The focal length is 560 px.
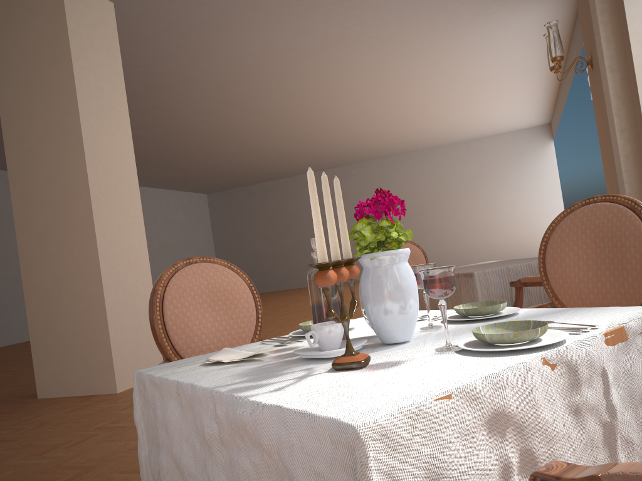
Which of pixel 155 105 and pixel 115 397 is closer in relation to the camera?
pixel 115 397

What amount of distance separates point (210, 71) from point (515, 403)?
8.59m

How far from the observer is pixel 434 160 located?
1817 cm

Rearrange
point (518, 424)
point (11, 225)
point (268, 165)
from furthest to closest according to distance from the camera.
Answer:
point (268, 165) → point (11, 225) → point (518, 424)

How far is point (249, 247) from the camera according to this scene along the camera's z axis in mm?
20595

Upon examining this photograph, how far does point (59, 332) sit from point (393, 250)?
461 centimetres

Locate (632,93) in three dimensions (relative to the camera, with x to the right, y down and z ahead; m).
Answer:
(1.95, -0.96, 3.48)

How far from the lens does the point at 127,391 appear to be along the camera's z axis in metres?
4.71

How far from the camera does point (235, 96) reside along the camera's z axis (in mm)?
9995

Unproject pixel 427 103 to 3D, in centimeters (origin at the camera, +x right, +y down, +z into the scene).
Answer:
(238, -322, 1245)

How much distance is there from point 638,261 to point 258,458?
1262mm

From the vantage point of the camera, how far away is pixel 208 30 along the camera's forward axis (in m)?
7.15

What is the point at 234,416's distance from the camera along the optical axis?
80 centimetres

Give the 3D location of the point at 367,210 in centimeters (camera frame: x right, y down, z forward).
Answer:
(9, -7, 105)

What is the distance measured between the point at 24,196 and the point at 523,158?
15343mm

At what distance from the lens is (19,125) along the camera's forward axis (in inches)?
196

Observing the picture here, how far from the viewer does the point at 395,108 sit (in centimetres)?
1244

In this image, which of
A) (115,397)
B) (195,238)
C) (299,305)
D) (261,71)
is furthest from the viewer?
(195,238)

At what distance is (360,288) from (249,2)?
631cm

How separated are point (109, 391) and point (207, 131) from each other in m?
8.29

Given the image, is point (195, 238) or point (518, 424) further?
point (195, 238)

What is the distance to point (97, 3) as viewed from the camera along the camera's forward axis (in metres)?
5.16

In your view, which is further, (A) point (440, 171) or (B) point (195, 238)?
(B) point (195, 238)
